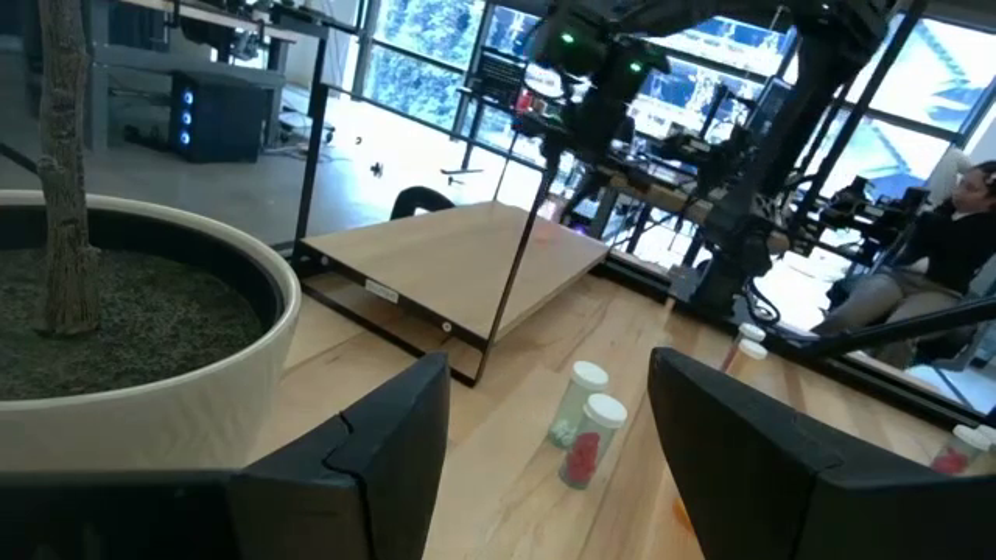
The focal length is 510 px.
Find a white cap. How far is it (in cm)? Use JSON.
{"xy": [603, 409], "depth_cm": 32.2}
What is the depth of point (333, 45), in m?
3.893
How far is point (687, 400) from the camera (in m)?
0.087
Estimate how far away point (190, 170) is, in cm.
274.0
